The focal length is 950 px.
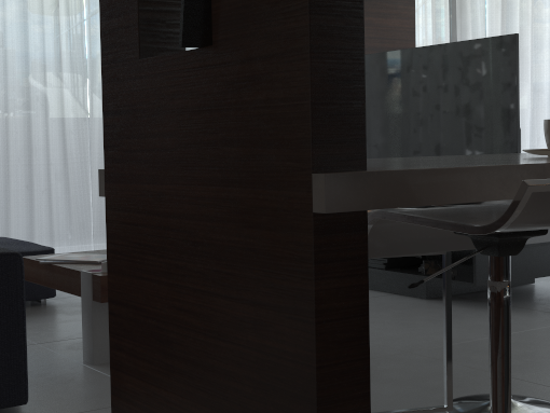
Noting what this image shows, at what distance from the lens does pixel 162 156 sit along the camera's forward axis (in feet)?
5.96

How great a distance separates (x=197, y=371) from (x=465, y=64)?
3.35 metres

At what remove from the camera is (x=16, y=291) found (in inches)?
111

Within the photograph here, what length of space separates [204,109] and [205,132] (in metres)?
0.04

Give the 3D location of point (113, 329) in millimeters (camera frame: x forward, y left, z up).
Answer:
(2034, 346, -264)

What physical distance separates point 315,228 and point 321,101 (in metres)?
0.19

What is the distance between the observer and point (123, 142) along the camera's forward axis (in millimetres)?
1950

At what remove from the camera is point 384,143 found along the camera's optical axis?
5271 mm

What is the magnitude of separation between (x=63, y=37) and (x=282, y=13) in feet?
17.0

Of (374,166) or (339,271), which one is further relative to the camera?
(374,166)

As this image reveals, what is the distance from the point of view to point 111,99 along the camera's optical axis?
198 cm

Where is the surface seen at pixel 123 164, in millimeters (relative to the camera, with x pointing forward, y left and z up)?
(1954, 314, 87)

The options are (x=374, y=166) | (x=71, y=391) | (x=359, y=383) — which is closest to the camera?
(x=359, y=383)

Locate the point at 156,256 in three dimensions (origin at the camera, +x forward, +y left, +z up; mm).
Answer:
(1857, 232, -97)

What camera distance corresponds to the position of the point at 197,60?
169 centimetres

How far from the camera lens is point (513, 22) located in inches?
245

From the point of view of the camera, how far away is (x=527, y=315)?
14.5ft

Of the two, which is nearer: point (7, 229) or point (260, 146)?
point (260, 146)

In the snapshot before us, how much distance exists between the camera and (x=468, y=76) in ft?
15.6

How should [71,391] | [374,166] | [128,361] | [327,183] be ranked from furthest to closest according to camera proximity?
[71,391], [128,361], [374,166], [327,183]

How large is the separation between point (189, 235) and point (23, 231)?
4.75 meters

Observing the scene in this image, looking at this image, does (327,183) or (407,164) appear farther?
(407,164)

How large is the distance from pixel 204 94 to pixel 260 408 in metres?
0.55
